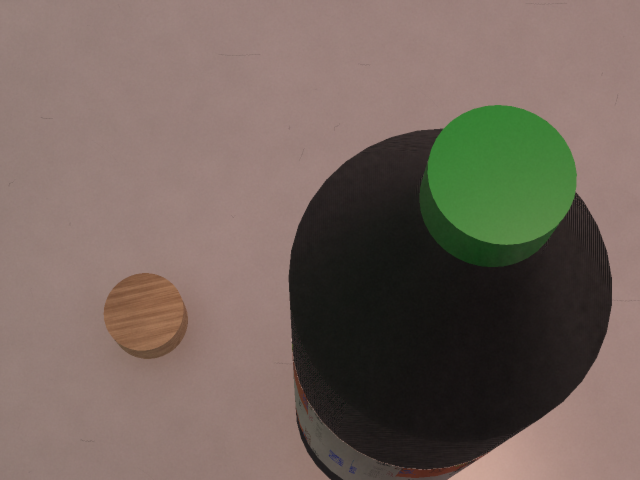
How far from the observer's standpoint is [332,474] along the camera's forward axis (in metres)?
0.471

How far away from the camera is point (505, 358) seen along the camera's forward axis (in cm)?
25.1

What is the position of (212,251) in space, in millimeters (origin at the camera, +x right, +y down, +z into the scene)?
(-54, 6, 530)

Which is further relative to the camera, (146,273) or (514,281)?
(146,273)

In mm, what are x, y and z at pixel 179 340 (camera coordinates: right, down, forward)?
(-68, 49, 512)

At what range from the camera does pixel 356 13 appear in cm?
57.2

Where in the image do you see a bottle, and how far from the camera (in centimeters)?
(443, 297), 23.7 centimeters

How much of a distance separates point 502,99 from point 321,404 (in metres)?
0.283

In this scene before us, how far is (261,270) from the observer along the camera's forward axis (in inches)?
20.77

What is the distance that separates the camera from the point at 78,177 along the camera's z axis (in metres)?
0.541

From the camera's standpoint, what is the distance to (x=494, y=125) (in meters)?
0.215

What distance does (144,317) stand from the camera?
0.499 m

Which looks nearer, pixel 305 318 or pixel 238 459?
pixel 305 318

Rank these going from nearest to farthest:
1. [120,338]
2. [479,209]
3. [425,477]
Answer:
[479,209]
[425,477]
[120,338]

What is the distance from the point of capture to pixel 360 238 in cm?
25.4

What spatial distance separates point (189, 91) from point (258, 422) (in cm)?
17.8

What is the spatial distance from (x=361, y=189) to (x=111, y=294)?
26.4 centimetres

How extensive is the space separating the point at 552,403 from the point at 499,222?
8.4cm
